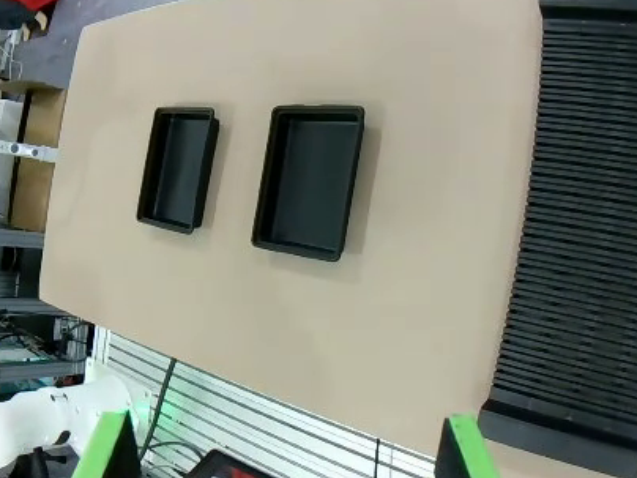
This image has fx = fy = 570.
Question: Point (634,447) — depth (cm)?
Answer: roughly 46.3cm

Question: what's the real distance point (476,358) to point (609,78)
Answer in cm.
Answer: roughly 32.9cm

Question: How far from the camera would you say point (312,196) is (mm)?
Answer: roughly 726mm

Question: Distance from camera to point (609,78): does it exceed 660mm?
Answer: no

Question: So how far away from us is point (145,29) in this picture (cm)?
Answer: roughly 95.8cm

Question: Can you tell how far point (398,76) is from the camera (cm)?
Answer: roughly 67.2cm

